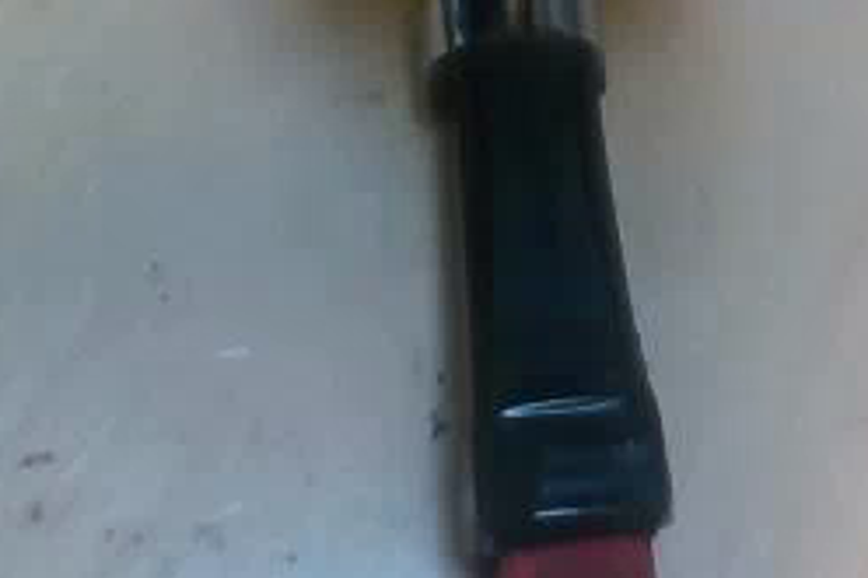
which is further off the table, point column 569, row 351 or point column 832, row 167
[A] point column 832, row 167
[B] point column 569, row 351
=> [B]
